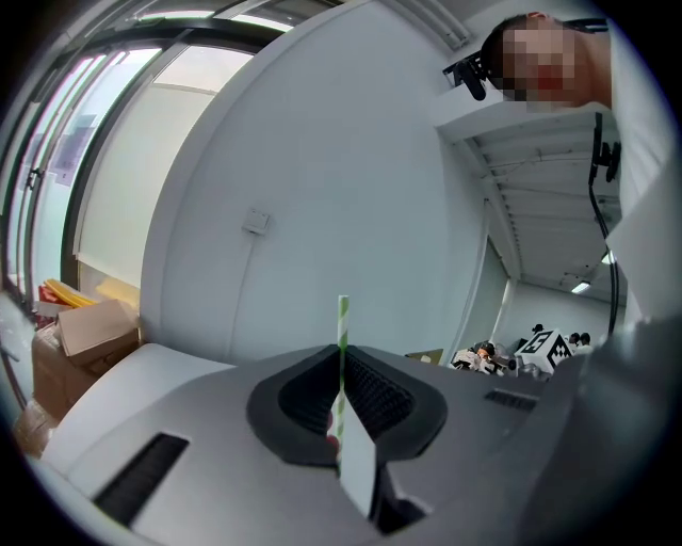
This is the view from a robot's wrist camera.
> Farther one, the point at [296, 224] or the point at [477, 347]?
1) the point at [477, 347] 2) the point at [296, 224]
1)
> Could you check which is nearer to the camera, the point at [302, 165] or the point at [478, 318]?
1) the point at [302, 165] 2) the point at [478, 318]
1)
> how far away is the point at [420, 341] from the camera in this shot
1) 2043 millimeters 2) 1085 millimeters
2)
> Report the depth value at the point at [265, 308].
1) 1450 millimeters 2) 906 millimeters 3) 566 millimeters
3)
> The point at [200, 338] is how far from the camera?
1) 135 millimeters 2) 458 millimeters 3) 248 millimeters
2)
